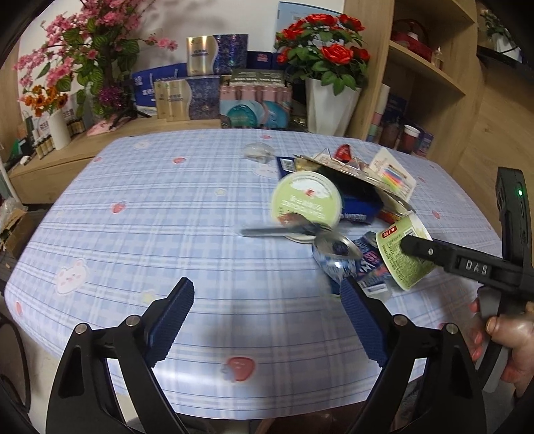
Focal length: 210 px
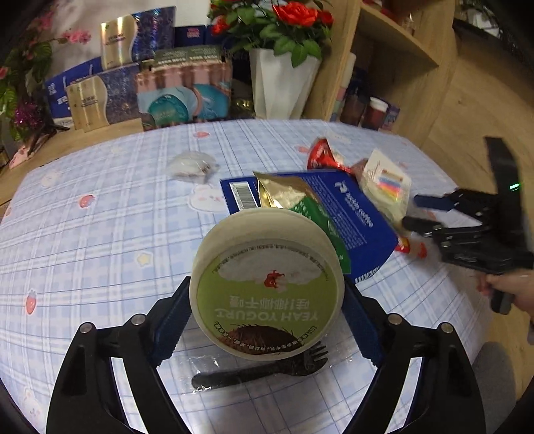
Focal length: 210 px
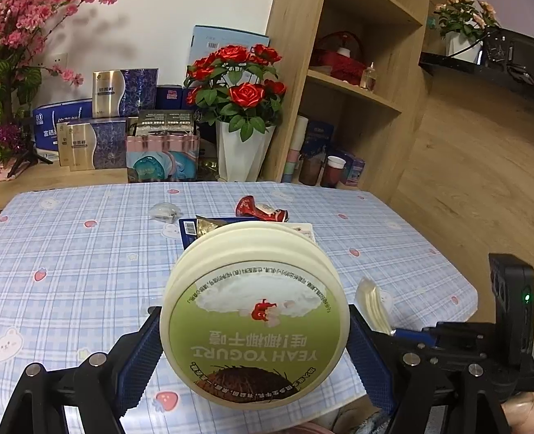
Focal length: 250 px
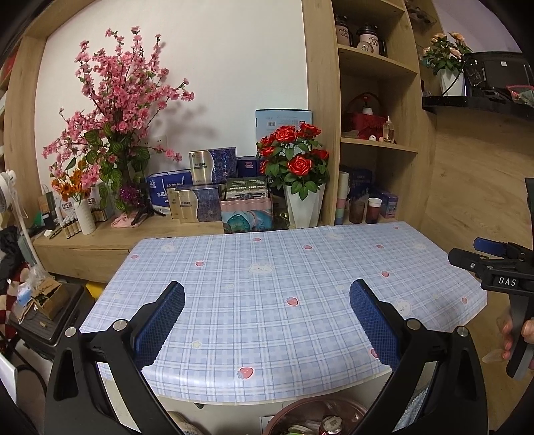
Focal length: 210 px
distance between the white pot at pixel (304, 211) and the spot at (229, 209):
29.1 cm
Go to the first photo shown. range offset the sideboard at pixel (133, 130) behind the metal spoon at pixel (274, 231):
33.7 cm
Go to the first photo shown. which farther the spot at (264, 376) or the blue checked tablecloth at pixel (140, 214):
The blue checked tablecloth at pixel (140, 214)
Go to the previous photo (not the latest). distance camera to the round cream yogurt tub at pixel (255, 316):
8.8 cm
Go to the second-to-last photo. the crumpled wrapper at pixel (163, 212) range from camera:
46.2 cm
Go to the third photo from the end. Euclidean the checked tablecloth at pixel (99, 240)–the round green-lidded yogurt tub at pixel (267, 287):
19.7 cm
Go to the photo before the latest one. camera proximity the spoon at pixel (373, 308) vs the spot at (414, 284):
The spoon at pixel (373, 308)
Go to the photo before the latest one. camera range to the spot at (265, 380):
9.2 cm
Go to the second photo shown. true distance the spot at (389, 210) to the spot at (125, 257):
29.9 cm
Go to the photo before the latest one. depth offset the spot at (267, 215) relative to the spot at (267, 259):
39.8 cm
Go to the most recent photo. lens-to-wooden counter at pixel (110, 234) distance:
85.3 cm
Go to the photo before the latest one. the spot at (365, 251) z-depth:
54.5 cm
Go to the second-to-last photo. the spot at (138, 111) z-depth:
68.1 cm
